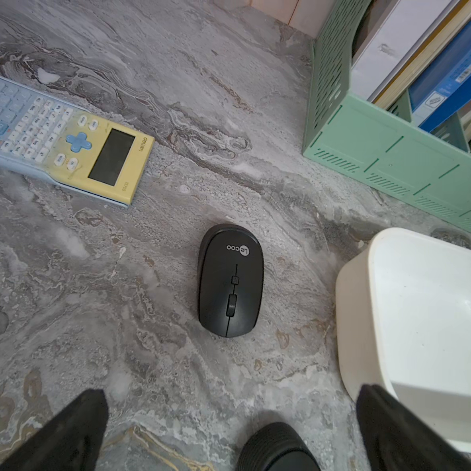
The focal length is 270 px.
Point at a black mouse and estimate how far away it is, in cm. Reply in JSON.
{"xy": [231, 266], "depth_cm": 22.5}
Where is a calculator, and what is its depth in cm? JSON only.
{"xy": [0, 123], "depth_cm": 22.5}
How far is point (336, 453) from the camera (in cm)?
22.1
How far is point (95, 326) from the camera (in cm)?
20.4
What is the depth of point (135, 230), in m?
0.242
